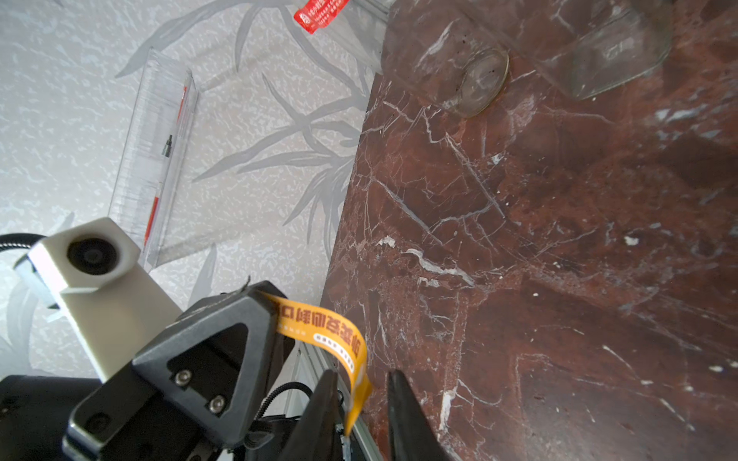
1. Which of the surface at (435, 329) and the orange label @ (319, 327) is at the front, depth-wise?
The orange label @ (319, 327)
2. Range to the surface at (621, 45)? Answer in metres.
0.179 metres
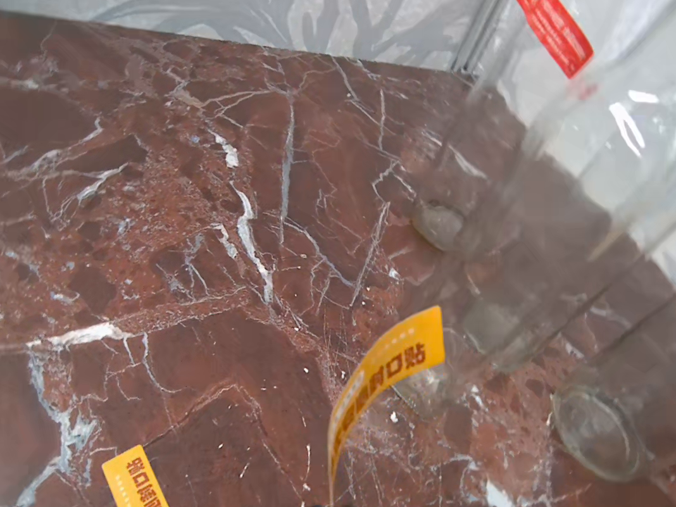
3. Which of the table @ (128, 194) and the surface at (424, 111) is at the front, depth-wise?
The table @ (128, 194)
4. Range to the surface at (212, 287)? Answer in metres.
0.302 metres
